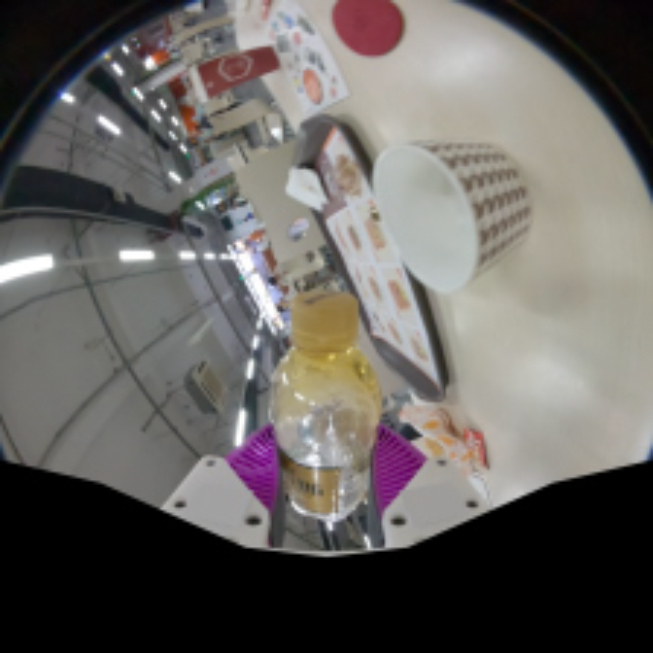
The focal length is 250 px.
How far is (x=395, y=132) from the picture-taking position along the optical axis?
6.07 inches

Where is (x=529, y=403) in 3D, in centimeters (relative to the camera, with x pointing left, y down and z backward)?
(-16.5, 6.5, -15.1)

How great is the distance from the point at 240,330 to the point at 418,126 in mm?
7589

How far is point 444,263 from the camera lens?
121 millimetres

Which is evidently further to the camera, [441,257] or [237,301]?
[237,301]

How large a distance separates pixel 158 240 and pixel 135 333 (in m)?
2.887

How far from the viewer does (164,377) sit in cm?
371.7

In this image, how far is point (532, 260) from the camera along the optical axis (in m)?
0.106

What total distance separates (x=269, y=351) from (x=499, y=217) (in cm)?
810.2

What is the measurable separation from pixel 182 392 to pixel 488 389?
4953mm

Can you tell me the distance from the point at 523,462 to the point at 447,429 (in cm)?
16.3

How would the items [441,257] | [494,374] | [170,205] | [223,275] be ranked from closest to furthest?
[441,257], [494,374], [170,205], [223,275]

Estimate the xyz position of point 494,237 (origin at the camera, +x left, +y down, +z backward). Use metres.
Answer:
(-0.069, -0.037, -0.085)

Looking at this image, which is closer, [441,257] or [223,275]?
[441,257]

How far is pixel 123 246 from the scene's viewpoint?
347.0cm

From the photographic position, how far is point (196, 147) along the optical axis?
4.822 meters

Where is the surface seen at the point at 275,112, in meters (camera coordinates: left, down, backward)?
(0.354, -1.431, -1.219)

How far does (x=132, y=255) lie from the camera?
283.0cm

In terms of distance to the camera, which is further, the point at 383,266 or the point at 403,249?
the point at 383,266

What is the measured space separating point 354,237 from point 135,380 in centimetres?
391.2

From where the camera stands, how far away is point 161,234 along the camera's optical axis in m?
5.033

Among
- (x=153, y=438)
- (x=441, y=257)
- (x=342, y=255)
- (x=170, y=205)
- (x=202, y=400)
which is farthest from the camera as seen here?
(x=170, y=205)

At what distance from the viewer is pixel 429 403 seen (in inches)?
15.22
